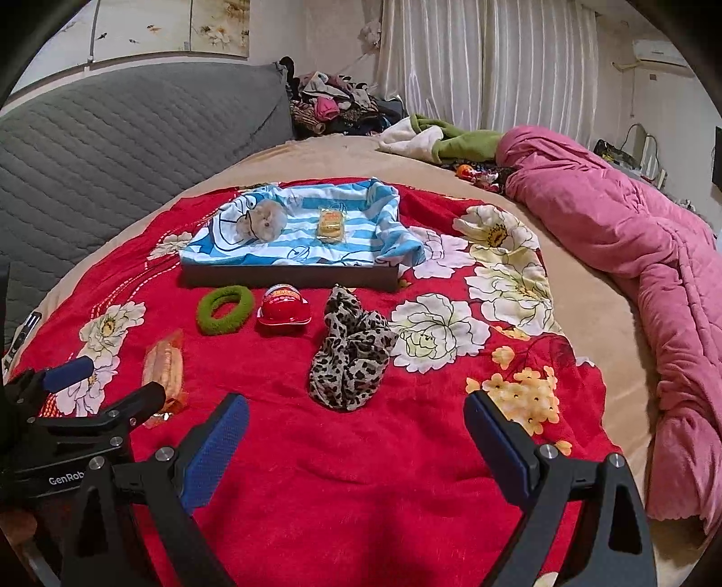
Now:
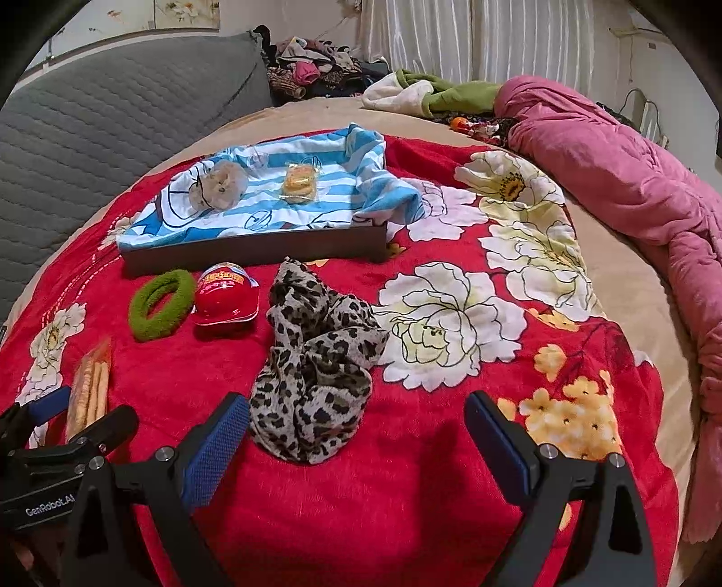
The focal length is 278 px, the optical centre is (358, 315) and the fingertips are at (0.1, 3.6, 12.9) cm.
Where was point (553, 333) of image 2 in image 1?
[509, 341]
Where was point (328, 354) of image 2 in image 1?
[363, 342]
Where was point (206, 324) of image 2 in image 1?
[273, 324]
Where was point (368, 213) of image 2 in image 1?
[387, 257]
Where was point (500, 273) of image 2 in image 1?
[477, 302]
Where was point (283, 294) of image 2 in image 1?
[335, 306]
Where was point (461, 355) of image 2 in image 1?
[444, 352]
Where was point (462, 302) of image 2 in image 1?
[447, 320]
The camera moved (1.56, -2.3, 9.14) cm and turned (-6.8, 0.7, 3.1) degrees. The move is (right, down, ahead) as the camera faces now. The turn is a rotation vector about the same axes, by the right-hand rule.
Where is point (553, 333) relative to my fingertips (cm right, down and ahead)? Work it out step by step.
In image 1: (509, 341)
Lens distortion: too large to triangulate
Depth ~ 14.1 cm
Right of the camera ~ 12.0 cm
Down from the camera ~ 1.1 cm
From the fingertips = (right, down, depth) - fingertips = (12.0, 1.1, 14.1) - (0.1, 3.6, 12.9) = (11.9, -2.5, 1.2) cm
Would closing now pinch that exact spot? no
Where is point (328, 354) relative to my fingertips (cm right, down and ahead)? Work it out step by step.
In image 1: (363, 342)
Lens distortion: small
Corrected for the turn = (363, 342) rotated by (6.8, -0.7, -3.1) degrees = (360, 309)
Disparity in y = 309 - 354 = -45 px
Pixels from centre = 309 - 315 = -6 px
Depth = (focal length * move down - pixels from centre * move ahead) / disparity = (278 * (-2.3) - (-6) * 9.14) / (-45) = (-639.4 - (-54.84)) / (-45) = -584.56 / (-45) = 13.0 cm
Right of the camera = (x - centre x) * depth / focal length = (328 - 358) * 13.0 / 278 = -1.4 cm
Down from the camera = (y - centre y) * depth / focal length = (354 - 315) * 13.0 / 278 = 1.8 cm
From the fingertips = (right, down, depth) - fingertips = (-1.4, 1.8, 13.0) - (0.1, 3.6, 12.9) = (-1.5, -1.8, 0.1) cm
Would closing now pinch that exact spot? maybe
